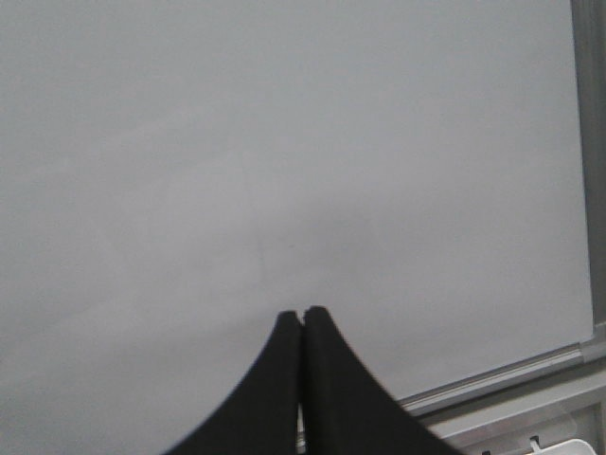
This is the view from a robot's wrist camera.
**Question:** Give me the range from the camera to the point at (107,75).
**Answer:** 20.1cm

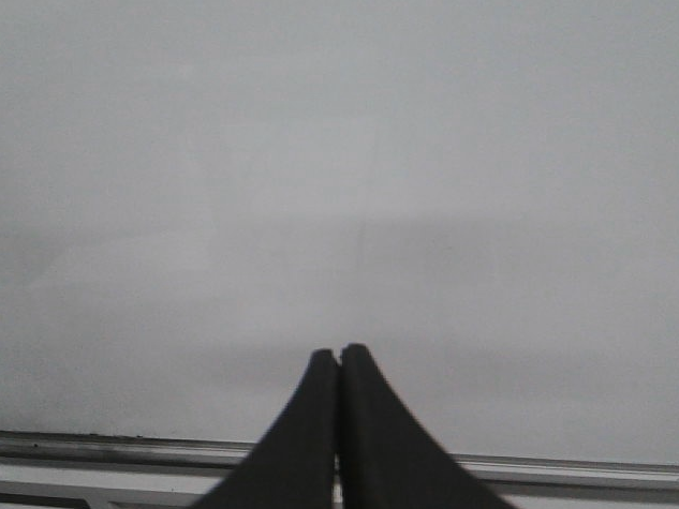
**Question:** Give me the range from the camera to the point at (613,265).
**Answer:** 23.4cm

